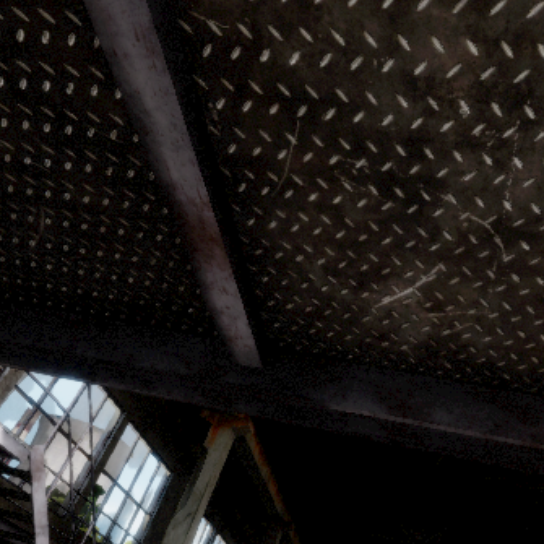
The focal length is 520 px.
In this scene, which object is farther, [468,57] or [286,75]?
[286,75]

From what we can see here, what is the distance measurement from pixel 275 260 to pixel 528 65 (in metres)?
0.91

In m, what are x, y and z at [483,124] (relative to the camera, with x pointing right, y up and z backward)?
(0.45, 0.31, -1.02)

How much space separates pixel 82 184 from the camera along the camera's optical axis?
5.34ft

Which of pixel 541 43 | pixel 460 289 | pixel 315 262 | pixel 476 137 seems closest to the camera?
pixel 541 43

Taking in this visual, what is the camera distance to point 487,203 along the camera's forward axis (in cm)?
116

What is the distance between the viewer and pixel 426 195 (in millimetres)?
1212

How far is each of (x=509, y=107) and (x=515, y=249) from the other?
41 cm

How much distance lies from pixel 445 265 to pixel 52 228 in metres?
1.28

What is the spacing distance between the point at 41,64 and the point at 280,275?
0.82 meters

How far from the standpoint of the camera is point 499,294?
54.2 inches

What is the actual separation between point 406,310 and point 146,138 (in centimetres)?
88

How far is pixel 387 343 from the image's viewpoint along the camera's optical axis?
174 cm

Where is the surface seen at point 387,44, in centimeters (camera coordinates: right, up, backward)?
(23, 44, -98)

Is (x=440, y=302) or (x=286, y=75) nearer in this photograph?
(x=286, y=75)

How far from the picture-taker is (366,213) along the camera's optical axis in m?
1.32

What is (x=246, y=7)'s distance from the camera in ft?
3.38

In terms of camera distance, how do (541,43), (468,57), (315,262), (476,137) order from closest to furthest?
(541,43) < (468,57) < (476,137) < (315,262)

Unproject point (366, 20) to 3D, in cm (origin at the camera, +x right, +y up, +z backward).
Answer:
(18, 48, -96)

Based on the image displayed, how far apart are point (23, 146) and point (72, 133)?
20cm

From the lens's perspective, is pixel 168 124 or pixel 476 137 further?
pixel 168 124

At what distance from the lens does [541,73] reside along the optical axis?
2.96 ft

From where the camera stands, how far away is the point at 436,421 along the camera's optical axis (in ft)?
5.57
